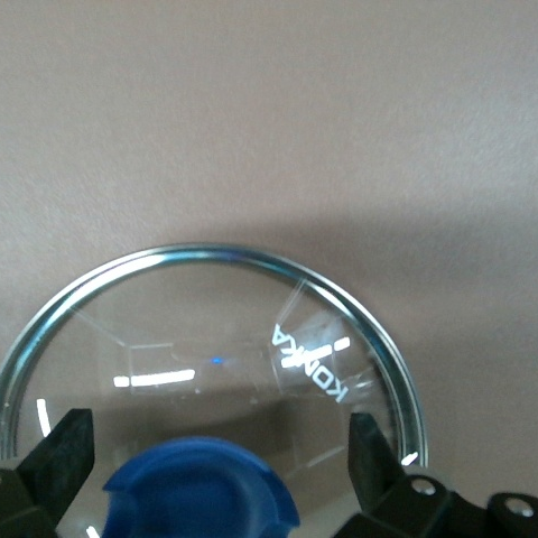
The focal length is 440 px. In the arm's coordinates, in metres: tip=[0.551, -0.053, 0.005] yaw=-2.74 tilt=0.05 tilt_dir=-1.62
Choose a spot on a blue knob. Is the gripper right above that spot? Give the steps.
Blue knob: pixel (202, 493)
Going straight down, the gripper lands at: (221, 438)
Error right in the picture ≈ -0.005 m
Error up in the picture ≈ -0.004 m
Picture right, in the arm's axes = (cos(yaw), sin(yaw)) = (cos(-2.74), sin(-2.74)) = (-0.920, -0.391)
Picture up, in the arm's axes = (-sin(yaw), cos(yaw)) = (0.391, -0.920)
Move = error right * picture right + error up * picture up = -0.005 * (-0.920, -0.391) + (-0.004) * (0.391, -0.920) = (0.003, 0.006) m
New position = tip + move = (0.551, -0.053) + (0.003, 0.006) = (0.554, -0.047) m
Distance to move = sqrt(0.003^2 + 0.006^2) = 0.007 m
Lined up (within 0.02 m)? 0.007 < 0.02, so yes
